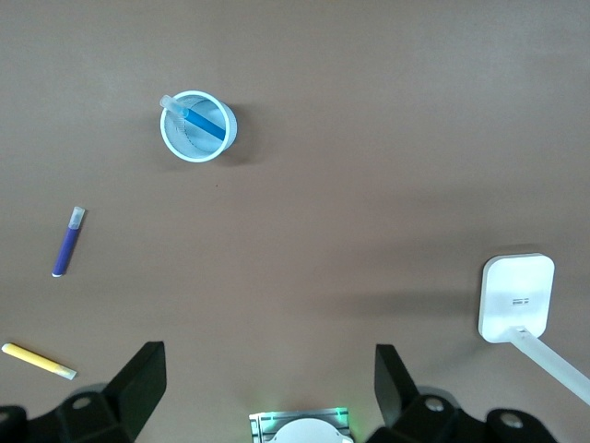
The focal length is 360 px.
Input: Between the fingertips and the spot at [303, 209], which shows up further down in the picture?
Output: the fingertips
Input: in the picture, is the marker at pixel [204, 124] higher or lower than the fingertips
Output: higher
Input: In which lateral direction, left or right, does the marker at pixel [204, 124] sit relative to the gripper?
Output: left
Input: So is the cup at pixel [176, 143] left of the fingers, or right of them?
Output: left
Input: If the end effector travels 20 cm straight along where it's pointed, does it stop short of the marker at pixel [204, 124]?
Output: yes
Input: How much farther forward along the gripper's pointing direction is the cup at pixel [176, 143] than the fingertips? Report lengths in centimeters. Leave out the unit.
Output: 34.8
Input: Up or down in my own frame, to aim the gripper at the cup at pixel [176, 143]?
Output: up
